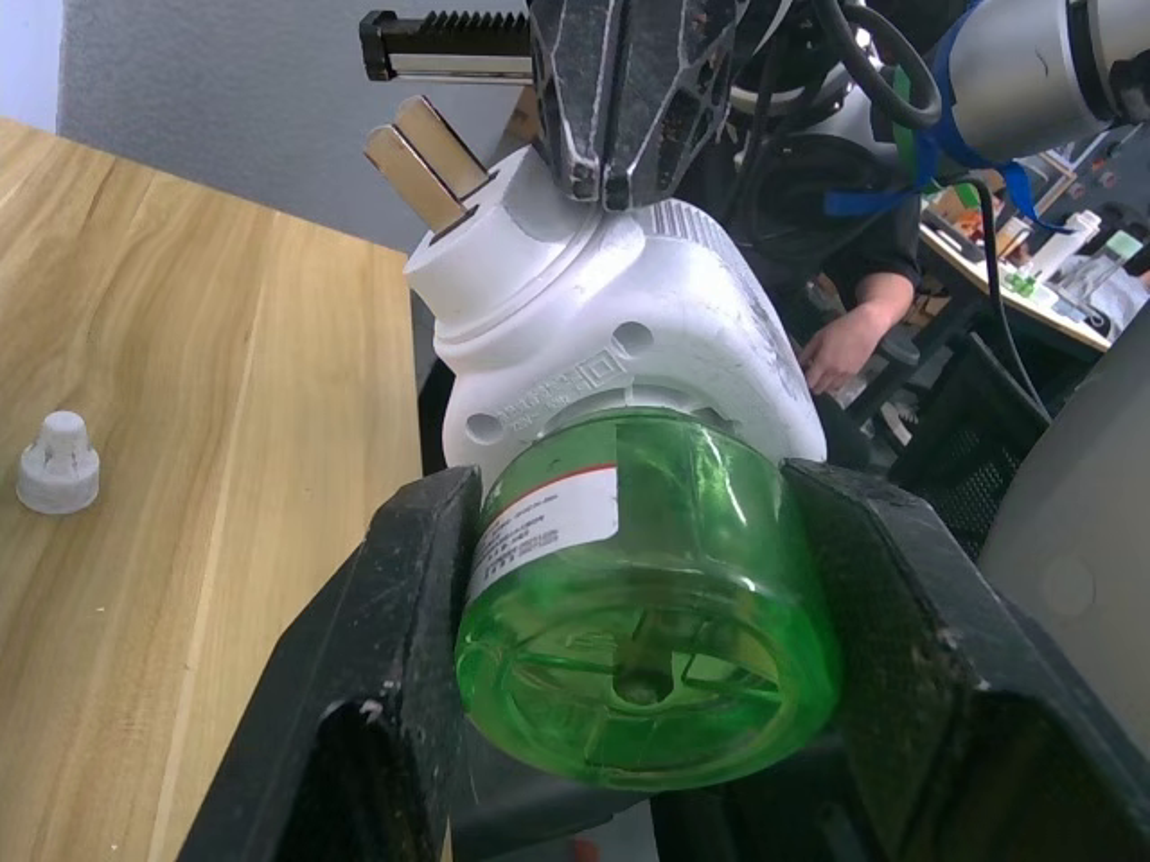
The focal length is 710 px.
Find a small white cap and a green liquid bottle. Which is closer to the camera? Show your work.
Small white cap: at (56, 464), depth ≈ 27.1 cm
Green liquid bottle: at (647, 602), depth ≈ 7.2 cm
Depths: 7.2 < 27.1
Closer: green liquid bottle
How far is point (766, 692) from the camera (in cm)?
8.0
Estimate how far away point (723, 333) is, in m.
0.098
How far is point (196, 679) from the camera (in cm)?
26.0
